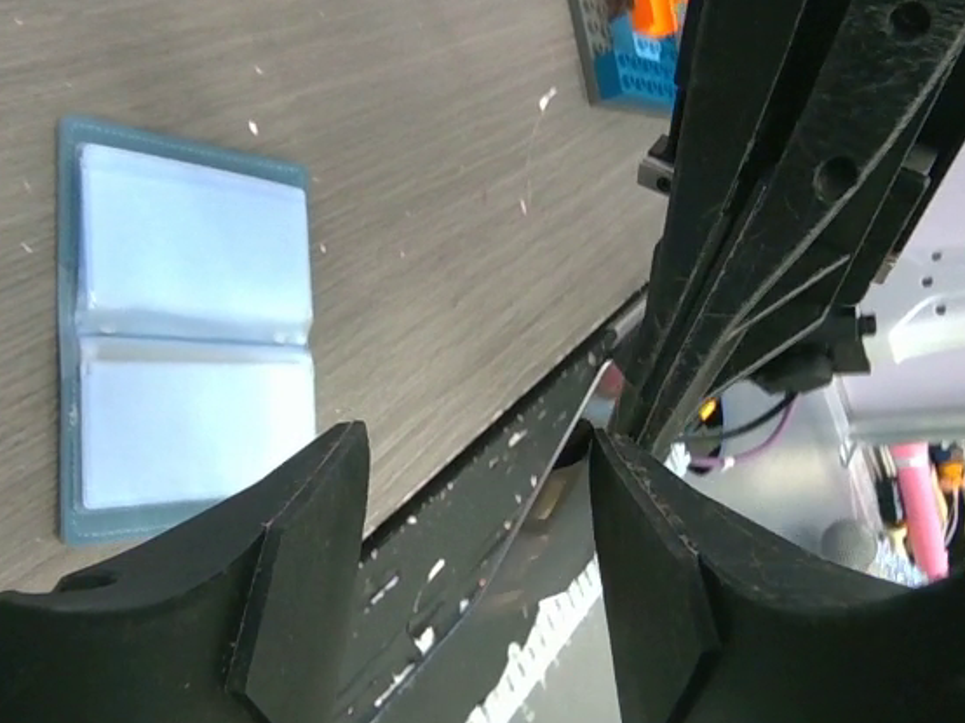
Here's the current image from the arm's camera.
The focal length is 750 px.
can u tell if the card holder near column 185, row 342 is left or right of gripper left
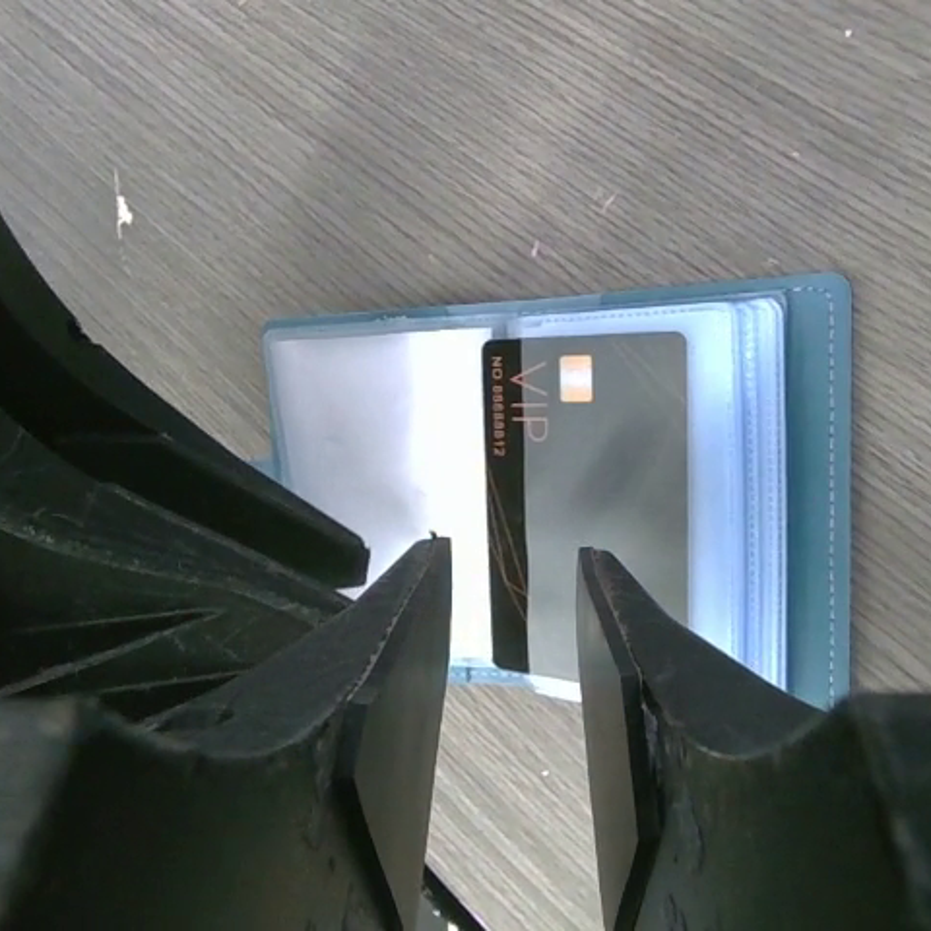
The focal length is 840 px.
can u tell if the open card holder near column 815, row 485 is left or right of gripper right
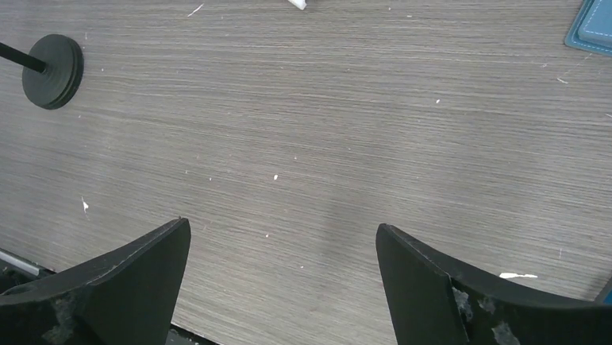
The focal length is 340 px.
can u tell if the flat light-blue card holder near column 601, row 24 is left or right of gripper right
